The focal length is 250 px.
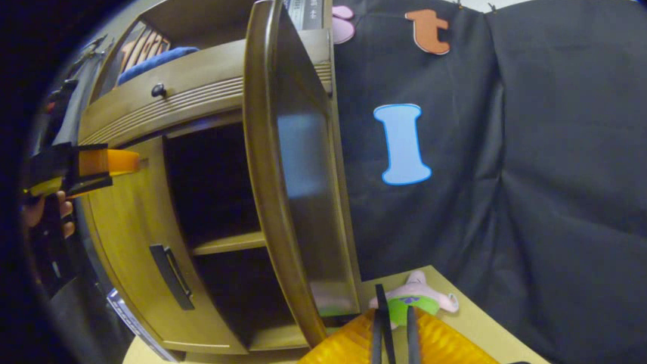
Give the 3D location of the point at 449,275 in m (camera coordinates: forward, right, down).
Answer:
(0.853, 0.522, 0.452)

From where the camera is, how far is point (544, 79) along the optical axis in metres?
0.531

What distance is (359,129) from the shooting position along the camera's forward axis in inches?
30.09

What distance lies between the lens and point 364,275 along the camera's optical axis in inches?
32.09

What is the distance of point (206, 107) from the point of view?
0.328m

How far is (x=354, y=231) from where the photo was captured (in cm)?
79.5

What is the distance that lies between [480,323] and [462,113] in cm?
82.1

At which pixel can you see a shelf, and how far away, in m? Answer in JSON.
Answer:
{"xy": [227, 244], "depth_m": 0.391}

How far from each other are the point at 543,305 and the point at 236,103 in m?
1.176

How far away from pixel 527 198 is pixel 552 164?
188 millimetres

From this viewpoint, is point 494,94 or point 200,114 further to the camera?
point 494,94

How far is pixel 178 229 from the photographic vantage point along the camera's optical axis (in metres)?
0.364

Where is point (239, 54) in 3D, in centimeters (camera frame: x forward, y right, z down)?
(32.7, -15.0, -23.1)

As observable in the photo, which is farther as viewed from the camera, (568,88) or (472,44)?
(472,44)

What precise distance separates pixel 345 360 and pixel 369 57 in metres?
0.894

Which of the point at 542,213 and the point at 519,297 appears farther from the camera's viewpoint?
the point at 519,297

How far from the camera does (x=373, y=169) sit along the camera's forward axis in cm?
78.1

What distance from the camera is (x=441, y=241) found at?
2.741 ft
